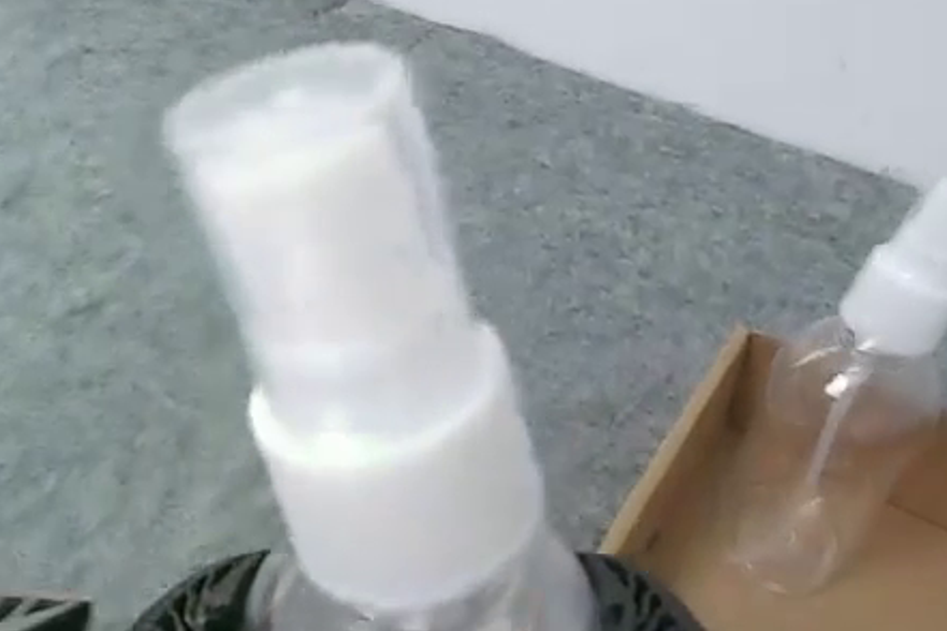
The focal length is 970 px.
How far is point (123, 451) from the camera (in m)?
0.41
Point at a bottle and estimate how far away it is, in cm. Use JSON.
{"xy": [851, 408], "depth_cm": 31.6}
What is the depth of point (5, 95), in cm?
55.6
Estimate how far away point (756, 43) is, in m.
0.56
